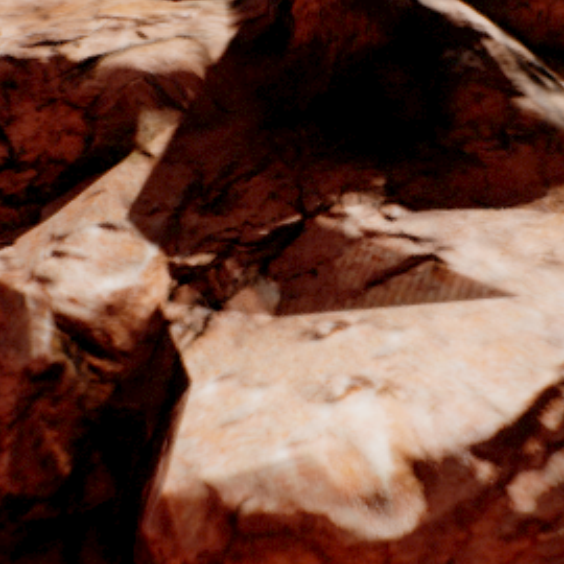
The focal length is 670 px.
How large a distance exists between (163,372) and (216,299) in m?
1.51

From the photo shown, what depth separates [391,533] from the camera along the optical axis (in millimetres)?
6837

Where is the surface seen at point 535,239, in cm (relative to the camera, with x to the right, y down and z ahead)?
(438, -76, 1124)

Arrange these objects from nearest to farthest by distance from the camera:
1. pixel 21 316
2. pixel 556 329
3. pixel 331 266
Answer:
pixel 556 329 < pixel 21 316 < pixel 331 266

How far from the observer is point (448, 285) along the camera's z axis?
10.6 m

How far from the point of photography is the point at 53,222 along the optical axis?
41.4ft

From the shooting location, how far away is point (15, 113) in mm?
14991

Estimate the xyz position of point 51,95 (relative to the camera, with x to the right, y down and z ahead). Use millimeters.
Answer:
(-5057, -4161, 14642)

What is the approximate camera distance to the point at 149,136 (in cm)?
1410

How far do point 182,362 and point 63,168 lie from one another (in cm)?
584

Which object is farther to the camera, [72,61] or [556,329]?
[72,61]

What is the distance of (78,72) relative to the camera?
14.6 m

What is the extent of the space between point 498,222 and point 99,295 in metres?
6.96

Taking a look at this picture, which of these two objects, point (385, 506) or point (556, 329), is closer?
point (385, 506)

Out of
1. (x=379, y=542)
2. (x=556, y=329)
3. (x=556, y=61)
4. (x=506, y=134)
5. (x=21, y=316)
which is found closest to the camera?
(x=379, y=542)

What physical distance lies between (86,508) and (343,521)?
4936 millimetres

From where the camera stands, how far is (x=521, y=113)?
13.1 m

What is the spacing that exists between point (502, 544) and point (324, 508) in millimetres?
1793

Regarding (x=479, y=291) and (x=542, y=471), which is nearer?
(x=542, y=471)

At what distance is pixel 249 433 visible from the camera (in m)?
8.47

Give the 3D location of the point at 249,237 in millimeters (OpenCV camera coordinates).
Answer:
(-574, -879, 12402)

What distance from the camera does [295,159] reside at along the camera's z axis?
45.7 ft

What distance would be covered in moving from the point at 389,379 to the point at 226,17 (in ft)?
41.7
